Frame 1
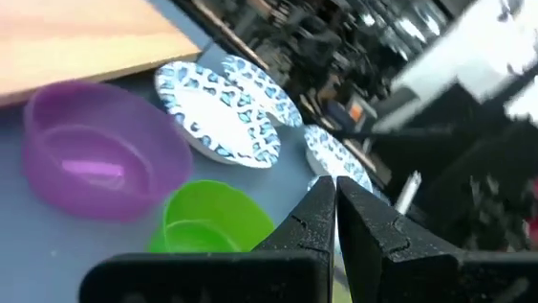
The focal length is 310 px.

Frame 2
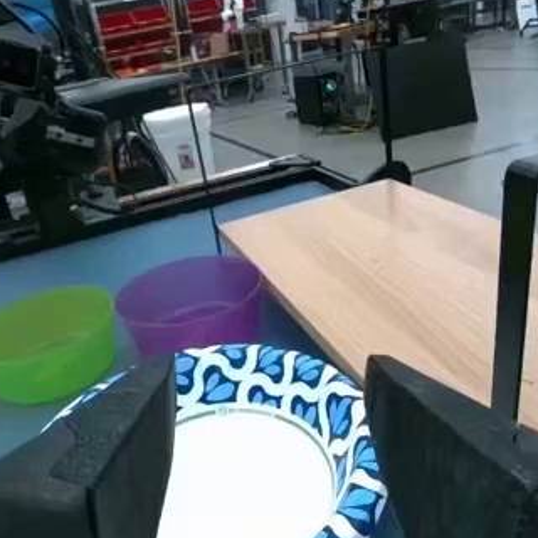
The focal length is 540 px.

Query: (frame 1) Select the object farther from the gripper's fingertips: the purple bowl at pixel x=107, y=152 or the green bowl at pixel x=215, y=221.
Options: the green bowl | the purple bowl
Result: the purple bowl
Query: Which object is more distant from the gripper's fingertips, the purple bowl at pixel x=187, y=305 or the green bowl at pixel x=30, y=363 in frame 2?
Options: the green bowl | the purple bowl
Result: the purple bowl
